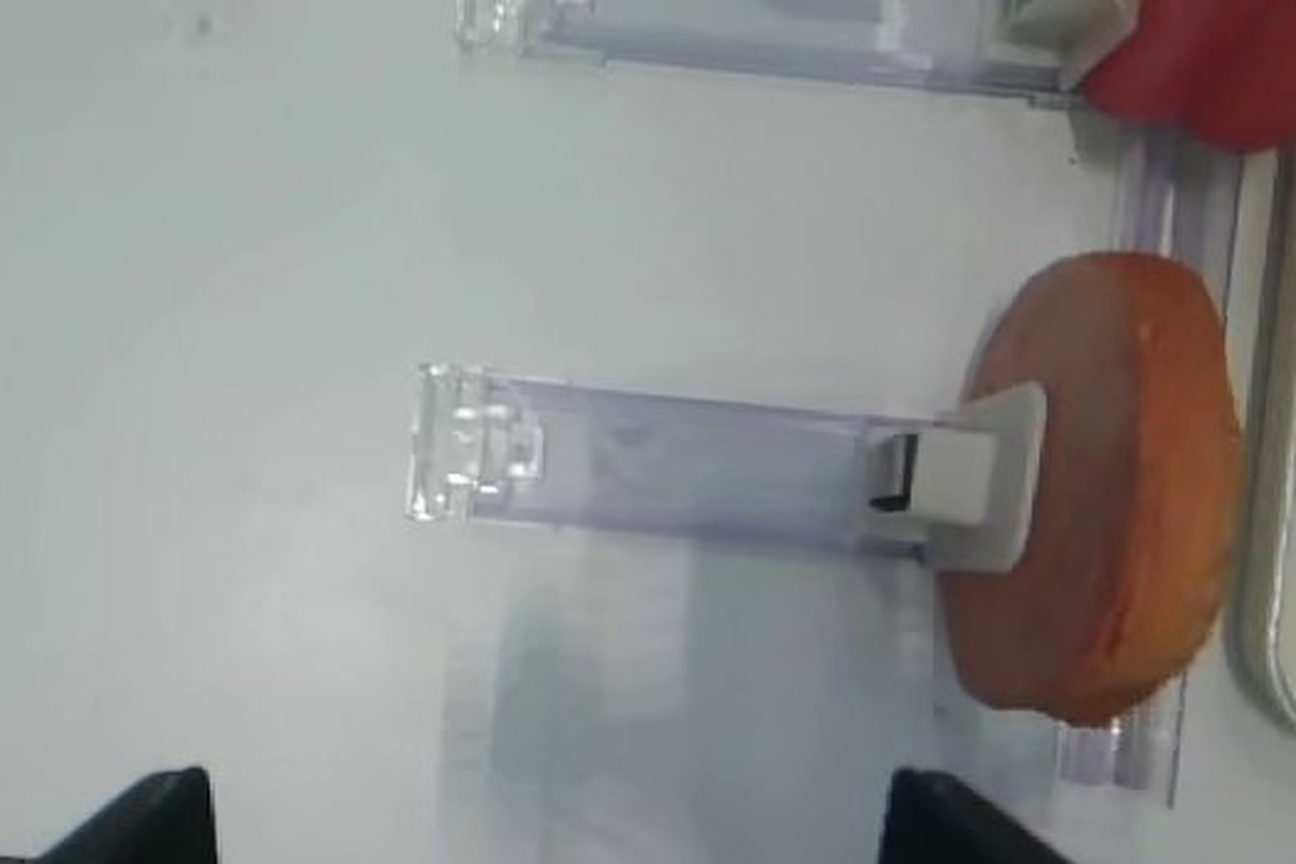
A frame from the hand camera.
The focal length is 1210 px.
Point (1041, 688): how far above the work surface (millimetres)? ~70 mm
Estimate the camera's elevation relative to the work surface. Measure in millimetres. ~294 mm
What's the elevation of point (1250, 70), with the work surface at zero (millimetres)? ~56 mm
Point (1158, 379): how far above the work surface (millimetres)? ~95 mm
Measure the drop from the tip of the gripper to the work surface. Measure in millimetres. ~173 mm
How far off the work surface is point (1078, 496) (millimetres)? ~77 mm
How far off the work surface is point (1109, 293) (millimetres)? ~79 mm
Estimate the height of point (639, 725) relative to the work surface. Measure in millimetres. ~0 mm
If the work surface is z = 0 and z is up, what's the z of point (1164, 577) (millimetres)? ~96 mm
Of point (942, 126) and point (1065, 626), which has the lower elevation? point (942, 126)
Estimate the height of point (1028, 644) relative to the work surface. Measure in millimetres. ~65 mm
